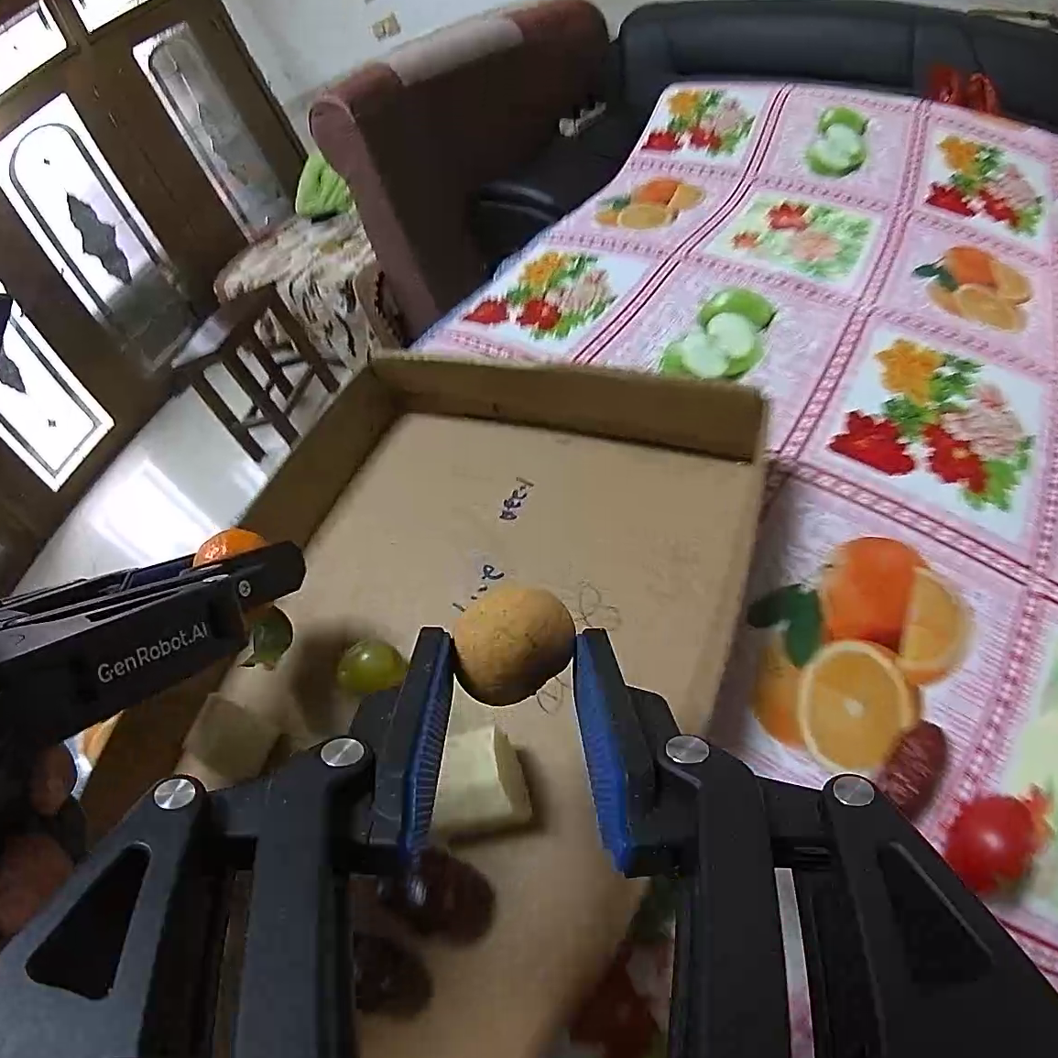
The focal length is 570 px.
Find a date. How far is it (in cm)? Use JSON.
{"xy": [912, 766], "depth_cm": 11.8}
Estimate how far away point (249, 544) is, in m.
0.194
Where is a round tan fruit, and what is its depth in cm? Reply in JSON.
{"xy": [513, 644], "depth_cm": 11.7}
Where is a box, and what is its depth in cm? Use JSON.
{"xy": [568, 410], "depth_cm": 25.3}
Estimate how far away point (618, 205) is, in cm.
38.9
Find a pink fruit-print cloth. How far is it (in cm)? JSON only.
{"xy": [952, 381], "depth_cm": 20.4}
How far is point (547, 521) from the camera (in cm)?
23.3
